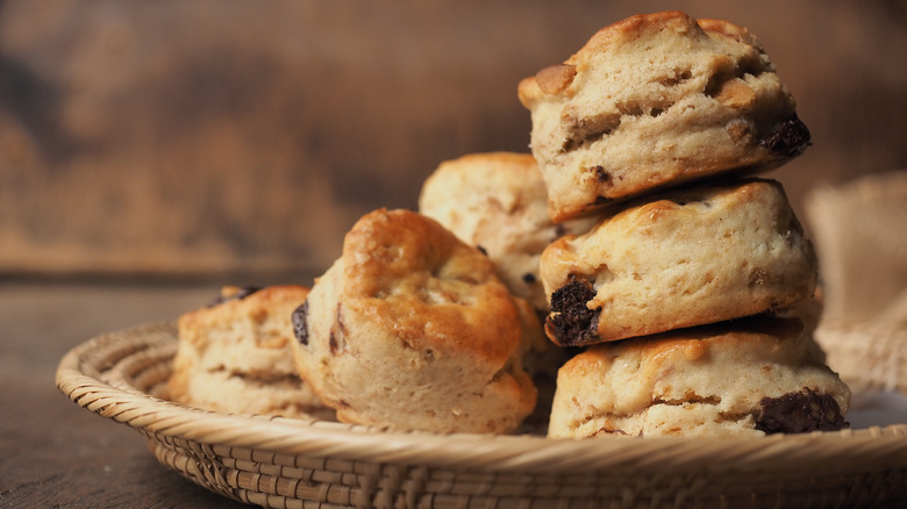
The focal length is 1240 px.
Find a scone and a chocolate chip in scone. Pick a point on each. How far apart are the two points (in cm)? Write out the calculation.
Scone: pixel (701, 384), depth ≈ 26.8 cm
Chocolate chip in scone: pixel (800, 414), depth ≈ 26.7 cm
Gap in the image plane ≈ 2.2 cm
Depth gap = 26.8 − 26.7 = 0.1 cm
Distance = √(gap in the image plane² + depth gap²) = √(2.2² + 0.1²) = 2.2 cm
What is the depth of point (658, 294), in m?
0.268
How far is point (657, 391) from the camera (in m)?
0.270
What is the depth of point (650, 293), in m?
0.269
